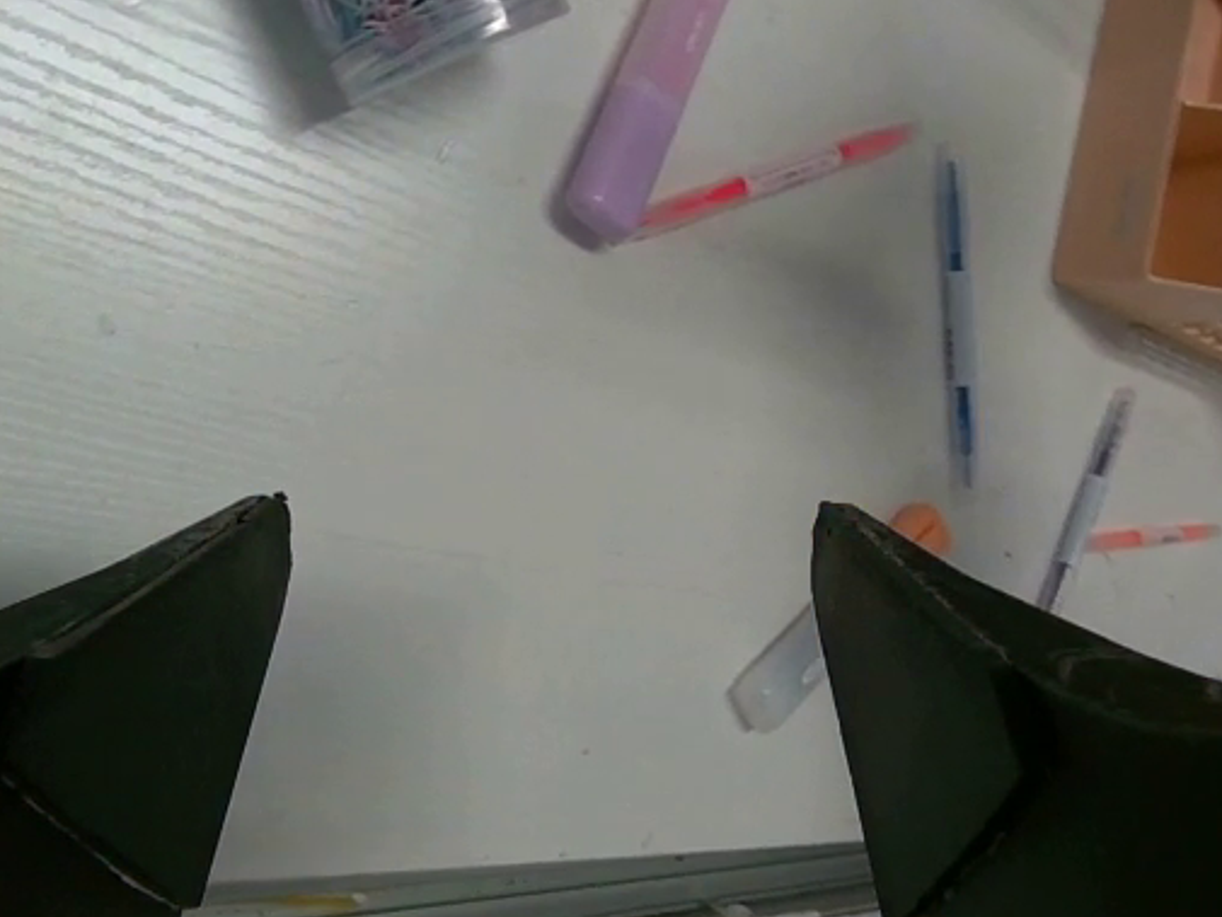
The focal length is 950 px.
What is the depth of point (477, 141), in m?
0.267
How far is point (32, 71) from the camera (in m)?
0.205
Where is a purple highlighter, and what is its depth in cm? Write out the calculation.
Pixel: (615, 175)
Edges: (625, 52), (695, 79)
Size in the image = √((695 − 625)² + (79 − 52)²) = 75 px
Real size ≈ 2.3 cm
Distance = focal length × real size / size in the image = 950 × 2.3 / 75 = 29.1 cm
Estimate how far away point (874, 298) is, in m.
0.370
